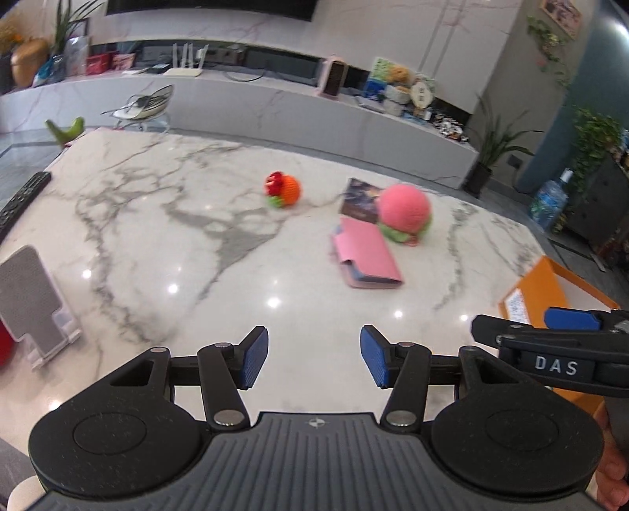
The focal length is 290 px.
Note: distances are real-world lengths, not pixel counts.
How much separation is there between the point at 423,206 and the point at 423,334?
182mm

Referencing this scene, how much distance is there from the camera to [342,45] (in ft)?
4.123

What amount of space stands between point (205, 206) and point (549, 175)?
8.870ft

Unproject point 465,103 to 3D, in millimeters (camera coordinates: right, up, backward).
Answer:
(946, 1010, -1487)

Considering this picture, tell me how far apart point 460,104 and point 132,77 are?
1.892 meters

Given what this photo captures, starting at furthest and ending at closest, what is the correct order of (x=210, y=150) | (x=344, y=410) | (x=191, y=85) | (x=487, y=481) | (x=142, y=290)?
(x=191, y=85) → (x=210, y=150) → (x=142, y=290) → (x=344, y=410) → (x=487, y=481)

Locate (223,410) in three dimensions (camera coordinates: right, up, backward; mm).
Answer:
(-23, -36, -63)

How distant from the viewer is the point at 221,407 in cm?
6.4

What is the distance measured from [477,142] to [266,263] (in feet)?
6.504

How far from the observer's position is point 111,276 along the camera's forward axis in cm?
25.1

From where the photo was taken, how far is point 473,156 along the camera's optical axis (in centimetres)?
151.0

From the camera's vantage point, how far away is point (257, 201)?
0.397m

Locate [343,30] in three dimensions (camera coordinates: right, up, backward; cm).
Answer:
(14.3, 122.7, -119.1)

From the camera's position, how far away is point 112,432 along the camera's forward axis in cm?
4.5

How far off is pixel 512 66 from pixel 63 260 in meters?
2.267

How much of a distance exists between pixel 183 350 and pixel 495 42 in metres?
2.076

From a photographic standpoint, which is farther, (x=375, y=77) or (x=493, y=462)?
(x=375, y=77)

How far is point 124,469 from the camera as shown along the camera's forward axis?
37 millimetres

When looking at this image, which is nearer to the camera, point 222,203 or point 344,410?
point 344,410

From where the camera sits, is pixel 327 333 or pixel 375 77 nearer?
pixel 327 333

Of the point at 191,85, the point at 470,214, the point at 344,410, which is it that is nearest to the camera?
the point at 344,410

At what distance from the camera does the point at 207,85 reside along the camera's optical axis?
1153 mm

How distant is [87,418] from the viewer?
4.7cm
